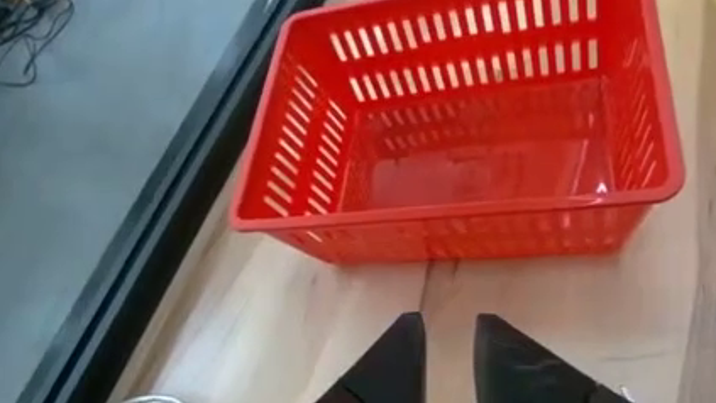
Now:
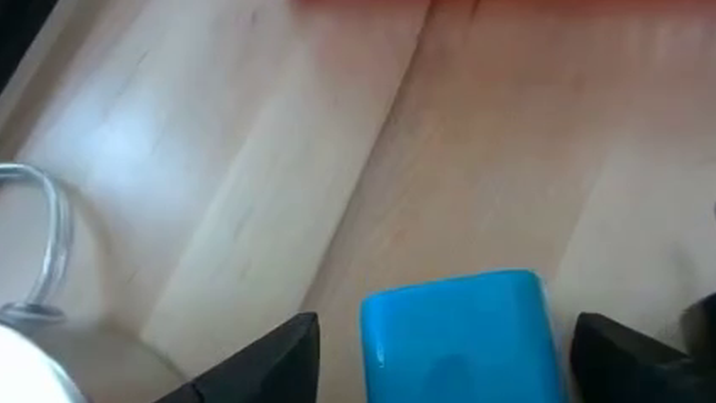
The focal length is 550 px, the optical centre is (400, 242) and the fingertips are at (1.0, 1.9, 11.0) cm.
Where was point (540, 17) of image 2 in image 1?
[494, 276]
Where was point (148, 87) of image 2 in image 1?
[244, 335]
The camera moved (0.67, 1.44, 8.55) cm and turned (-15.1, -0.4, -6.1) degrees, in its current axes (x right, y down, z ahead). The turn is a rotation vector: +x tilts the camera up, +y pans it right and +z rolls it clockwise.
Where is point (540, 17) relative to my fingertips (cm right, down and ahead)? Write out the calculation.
Same point in image 1: (494, 276)
Lens distortion: small
Without the rotation = (494, 276) rotated by (15.1, 0.4, 6.1) degrees = (503, 140)
Parallax in y = 140 - 17 = 123 px
Pixels from centre = 140 - 242 = -102 px
Depth = (focal length · move down - pixels from centre · move ahead) / parallax = (550 · 1.44 - (-102) · 8.55) / 123 = (792 - (-872.1)) / 123 = 1664.1 / 123 = 13.5 cm
Right of the camera = (x - centre x) · depth / focal length = (540 - 400) · 13.5 / 550 = 3.4 cm
Down from the camera = (y - centre y) · depth / focal length = (17 - 242) · 13.5 / 550 = -5.5 cm
From the fingertips = (right, down, depth) - fingertips = (3.4, -5.5, 13.5) - (1.0, 1.9, 11.0) = (2.4, -7.4, 2.5) cm
Would closing now pinch that exact spot? no
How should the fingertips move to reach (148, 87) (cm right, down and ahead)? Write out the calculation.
Same point in image 1: (244, 335)
Lens distortion: small
Without the rotation = (244, 335) rotated by (15.1, 0.4, 6.1) degrees = (248, 172)
Parallax in x = 248 - 148 = 100 px
Pixels from centre = 248 - 400 = -152 px
Depth = (focal length · move right - pixels from centre · move ahead) / parallax = (550 · 0.67 - (-152) · 8.55) / 100 = (368.5 - (-1299.6)) / 100 = 1668.1 / 100 = 16.7 cm
Right of the camera = (x - centre x) · depth / focal length = (148 - 400) · 16.7 / 550 = -7.7 cm
Down from the camera = (y - centre y) · depth / focal length = (87 - 242) · 16.7 / 550 = -4.7 cm
From the fingertips = (right, down, depth) - fingertips = (-7.7, -4.7, 16.7) - (1.0, 1.9, 11.0) = (-8.7, -6.6, 5.7) cm
Would closing now pinch that exact spot? no
